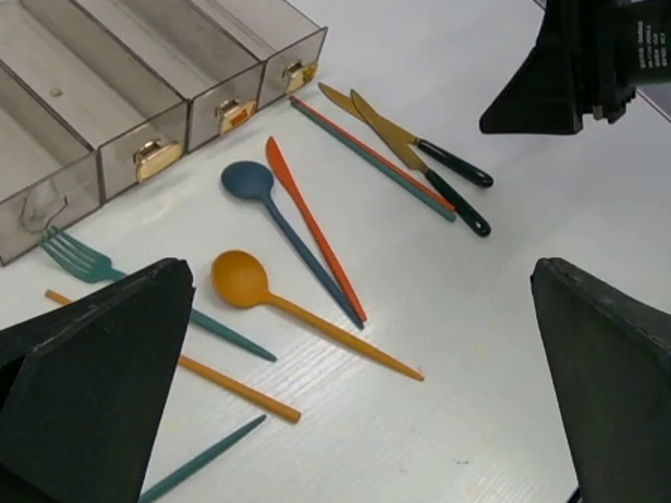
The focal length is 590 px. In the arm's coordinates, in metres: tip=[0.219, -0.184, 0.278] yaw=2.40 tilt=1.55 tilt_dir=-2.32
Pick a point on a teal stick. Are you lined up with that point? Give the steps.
Teal stick: at (196, 463)
Where the gripper would land, going straight down: (242, 491)
Error right in the picture ≈ -0.030 m
Error up in the picture ≈ 0.013 m
Picture right, in the arm's axes = (cos(yaw), sin(yaw)) = (cos(2.40), sin(2.40)) = (-0.737, 0.675)
Picture up, in the arm's axes = (-sin(yaw), cos(yaw)) = (-0.675, -0.737)
Move = error right × picture right + error up × picture up = -0.030 × (-0.737, 0.675) + 0.013 × (-0.675, -0.737) = (0.013, -0.030) m
Goal = tip + move = (0.219, -0.184) + (0.013, -0.030) = (0.232, -0.214) m
Distance to move = √(0.013² + (-0.030)²) = 0.033 m
Lined up (within 0.02 m)? 0.033 ≥ 0.02, so no
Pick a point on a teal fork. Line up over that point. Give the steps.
Teal fork: at (77, 258)
Where the gripper would land, going straight down: (242, 491)
Error right in the picture ≈ -0.133 m
Error up in the picture ≈ 0.138 m
Picture right, in the arm's axes = (cos(yaw), sin(yaw)) = (cos(2.40), sin(2.40)) = (-0.737, 0.675)
Picture up, in the arm's axes = (-sin(yaw), cos(yaw)) = (-0.675, -0.737)
Move = error right × picture right + error up × picture up = -0.133 × (-0.737, 0.675) + 0.138 × (-0.675, -0.737) = (0.005, -0.191) m
Goal = tip + move = (0.219, -0.184) + (0.005, -0.191) = (0.224, -0.375) m
Distance to move = √(0.005² + (-0.191)²) = 0.191 m
Lined up to begin with (within 0.02 m)? 0.191 ≥ 0.02, so no
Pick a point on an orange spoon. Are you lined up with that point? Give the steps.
Orange spoon: at (240, 280)
Where the gripper would land, going straight down: (242, 491)
Error right in the picture ≈ -0.022 m
Error up in the picture ≈ 0.137 m
Picture right, in the arm's axes = (cos(yaw), sin(yaw)) = (cos(2.40), sin(2.40)) = (-0.737, 0.675)
Picture up, in the arm's axes = (-sin(yaw), cos(yaw)) = (-0.675, -0.737)
Move = error right × picture right + error up × picture up = -0.022 × (-0.737, 0.675) + 0.137 × (-0.675, -0.737) = (-0.076, -0.116) m
Goal = tip + move = (0.219, -0.184) + (-0.076, -0.116) = (0.143, -0.300) m
Distance to move = √((-0.076)² + (-0.116)²) = 0.139 m
Lined up (within 0.02 m)? 0.139 ≥ 0.02, so no
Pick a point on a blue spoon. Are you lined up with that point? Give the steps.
Blue spoon: at (247, 178)
Where the gripper would land, going straight down: (242, 491)
Error right in the picture ≈ -0.030 m
Error up in the picture ≈ 0.230 m
Picture right, in the arm's axes = (cos(yaw), sin(yaw)) = (cos(2.40), sin(2.40)) = (-0.737, 0.675)
Picture up, in the arm's axes = (-sin(yaw), cos(yaw)) = (-0.675, -0.737)
Move = error right × picture right + error up × picture up = -0.030 × (-0.737, 0.675) + 0.230 × (-0.675, -0.737) = (-0.133, -0.190) m
Goal = tip + move = (0.219, -0.184) + (-0.133, -0.190) = (0.086, -0.374) m
Distance to move = √((-0.133)² + (-0.190)²) = 0.232 m
Lined up (within 0.02 m)? 0.232 ≥ 0.02, so no
